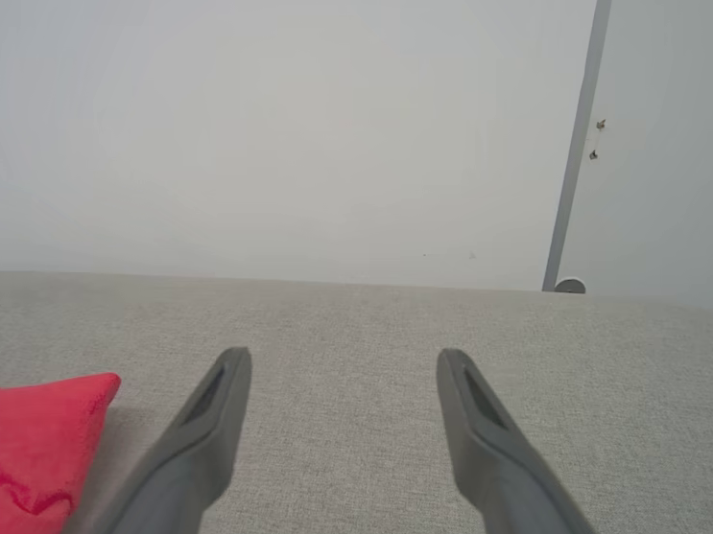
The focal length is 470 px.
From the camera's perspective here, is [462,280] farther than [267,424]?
Yes

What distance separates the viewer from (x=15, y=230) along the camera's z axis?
0.734 meters

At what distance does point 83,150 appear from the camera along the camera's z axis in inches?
26.25

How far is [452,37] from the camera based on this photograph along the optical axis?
56.2 centimetres

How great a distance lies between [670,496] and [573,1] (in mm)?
503

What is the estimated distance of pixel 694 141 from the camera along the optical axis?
629 millimetres

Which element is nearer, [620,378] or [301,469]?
[301,469]

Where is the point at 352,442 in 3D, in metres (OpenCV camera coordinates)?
(-0.002, 0.104, 0.271)

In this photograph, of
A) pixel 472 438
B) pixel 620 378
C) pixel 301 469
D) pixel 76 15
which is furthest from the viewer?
pixel 76 15

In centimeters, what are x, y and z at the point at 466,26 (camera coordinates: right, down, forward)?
(12.1, -26.6, 55.6)

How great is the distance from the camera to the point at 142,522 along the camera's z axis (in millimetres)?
61

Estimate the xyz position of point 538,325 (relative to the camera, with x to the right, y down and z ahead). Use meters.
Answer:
(0.152, 0.049, 0.397)

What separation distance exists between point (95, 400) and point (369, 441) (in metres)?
0.154

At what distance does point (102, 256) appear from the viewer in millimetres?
736

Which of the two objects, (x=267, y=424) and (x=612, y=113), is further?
(x=612, y=113)

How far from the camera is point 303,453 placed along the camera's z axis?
0.862 feet

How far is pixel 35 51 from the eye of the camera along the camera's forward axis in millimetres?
617

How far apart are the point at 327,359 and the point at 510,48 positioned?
1.393 ft

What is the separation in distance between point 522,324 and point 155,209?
21.19 inches

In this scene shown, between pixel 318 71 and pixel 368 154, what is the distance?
0.375 ft

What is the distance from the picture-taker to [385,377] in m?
0.324

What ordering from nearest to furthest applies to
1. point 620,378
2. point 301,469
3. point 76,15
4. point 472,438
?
point 472,438, point 301,469, point 620,378, point 76,15

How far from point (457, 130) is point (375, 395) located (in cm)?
40.1
